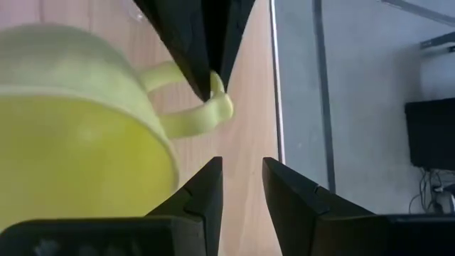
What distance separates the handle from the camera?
Looks like 9.7 cm.
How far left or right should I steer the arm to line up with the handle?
For the handle: 2.6 cm left.
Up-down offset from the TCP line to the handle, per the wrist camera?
Estimate: 2.3 cm up.
